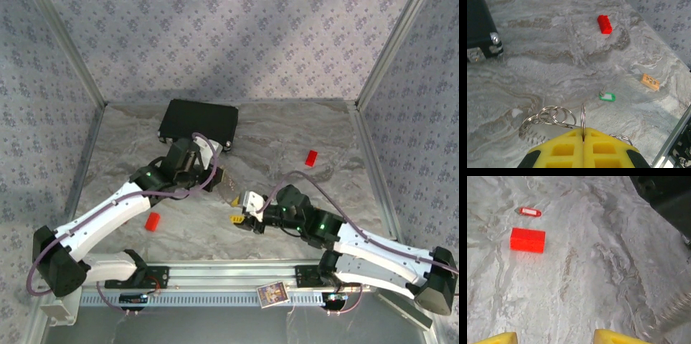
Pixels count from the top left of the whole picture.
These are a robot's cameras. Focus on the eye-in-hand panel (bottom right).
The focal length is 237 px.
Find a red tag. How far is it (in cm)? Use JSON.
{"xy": [530, 211], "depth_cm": 50.9}
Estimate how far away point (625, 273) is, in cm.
42.9
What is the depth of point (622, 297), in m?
0.389
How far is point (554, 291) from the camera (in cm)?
37.9
